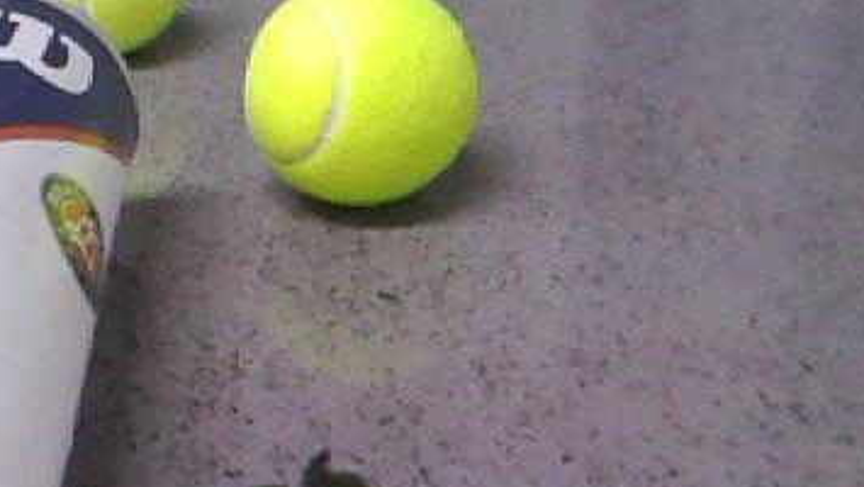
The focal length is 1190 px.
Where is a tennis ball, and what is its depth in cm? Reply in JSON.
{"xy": [358, 81], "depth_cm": 31.0}
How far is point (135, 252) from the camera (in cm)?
32.3
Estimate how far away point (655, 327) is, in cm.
27.9
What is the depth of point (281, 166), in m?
0.327
